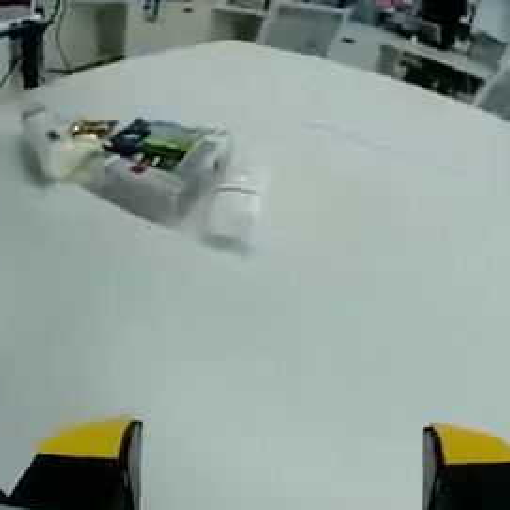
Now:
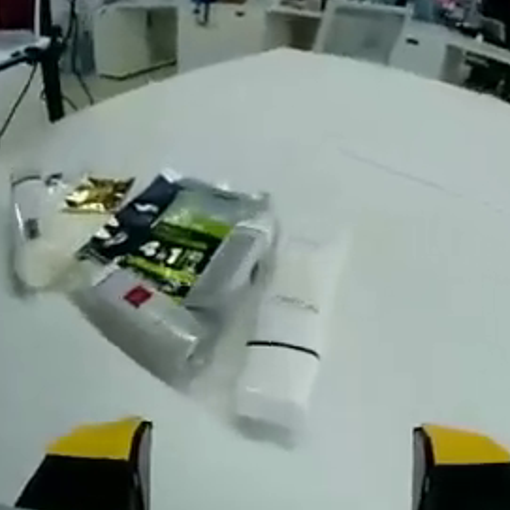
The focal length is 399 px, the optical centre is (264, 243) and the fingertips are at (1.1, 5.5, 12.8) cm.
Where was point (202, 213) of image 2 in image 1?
[175, 138]
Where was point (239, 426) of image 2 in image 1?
[212, 242]
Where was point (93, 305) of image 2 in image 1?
[101, 184]
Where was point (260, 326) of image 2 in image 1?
[224, 183]
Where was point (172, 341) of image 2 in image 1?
[163, 191]
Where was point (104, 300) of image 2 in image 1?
[114, 174]
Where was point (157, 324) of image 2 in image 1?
[153, 182]
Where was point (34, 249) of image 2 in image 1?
[56, 148]
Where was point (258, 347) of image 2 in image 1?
[224, 192]
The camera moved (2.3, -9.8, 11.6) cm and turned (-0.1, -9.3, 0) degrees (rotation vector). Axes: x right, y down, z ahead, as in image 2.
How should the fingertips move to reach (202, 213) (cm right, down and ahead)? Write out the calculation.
In image 1: (175, 138)
Lens distortion: too large to triangulate
Depth ≈ 34.3 cm
Right of the camera = (x - centre x) · depth / focal length = (202 - 264) · 34.3 / 399 = -5.3 cm
Down from the camera = (y - centre y) · depth / focal length = (213 - 243) · 34.3 / 399 = -2.6 cm
From the fingertips = (right, down, depth) - fingertips = (-5.3, -2.6, 34.3) - (1.1, 5.5, 12.8) = (-6.4, -8.1, 21.5) cm
Between the fingers? no
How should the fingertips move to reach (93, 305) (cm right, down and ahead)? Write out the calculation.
In image 1: (101, 184)
Lens distortion: too large to triangulate
Depth ≈ 25.0 cm
Right of the camera ≈ -11.6 cm
Down from the camera ≈ 4.2 cm
From the fingertips = (right, down, depth) - fingertips = (-11.6, 4.2, 25.0) - (1.1, 5.5, 12.8) = (-12.7, -1.3, 12.2) cm
Between the fingers? no
